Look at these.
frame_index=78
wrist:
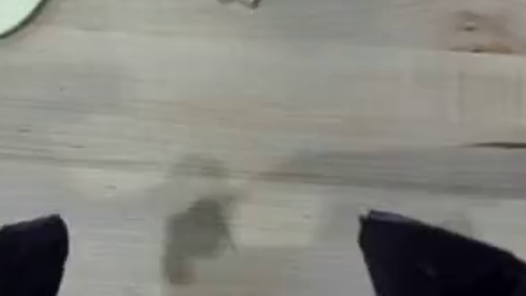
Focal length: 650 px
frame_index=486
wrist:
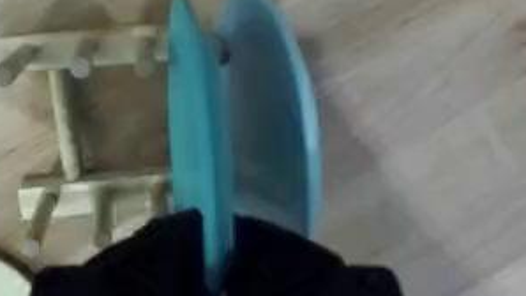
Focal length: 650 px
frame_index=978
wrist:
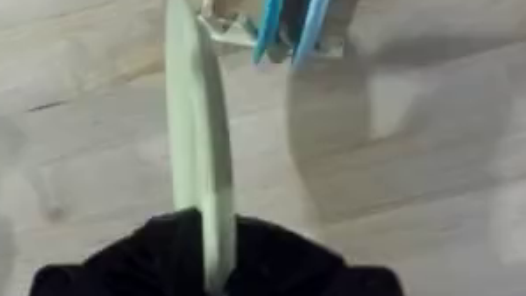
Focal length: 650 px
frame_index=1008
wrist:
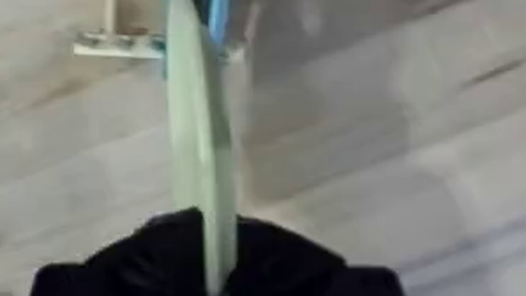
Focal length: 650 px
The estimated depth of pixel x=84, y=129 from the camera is 49.1 centimetres.
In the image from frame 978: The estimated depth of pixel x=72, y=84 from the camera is 48.8 centimetres.
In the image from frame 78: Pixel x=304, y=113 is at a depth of 42.1 centimetres.
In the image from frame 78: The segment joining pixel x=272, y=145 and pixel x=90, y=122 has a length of 12.0 centimetres.
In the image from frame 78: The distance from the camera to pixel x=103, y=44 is 42.1 centimetres.
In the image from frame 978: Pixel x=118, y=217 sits 48.4 centimetres from the camera.
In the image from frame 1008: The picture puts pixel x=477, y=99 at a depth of 49.6 centimetres.
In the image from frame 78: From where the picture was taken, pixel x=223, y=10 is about 42.5 centimetres away.
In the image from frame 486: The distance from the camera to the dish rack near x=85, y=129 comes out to 29.7 centimetres.
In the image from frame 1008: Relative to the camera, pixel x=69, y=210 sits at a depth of 49.5 centimetres.
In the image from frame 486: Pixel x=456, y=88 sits 32.9 centimetres from the camera.
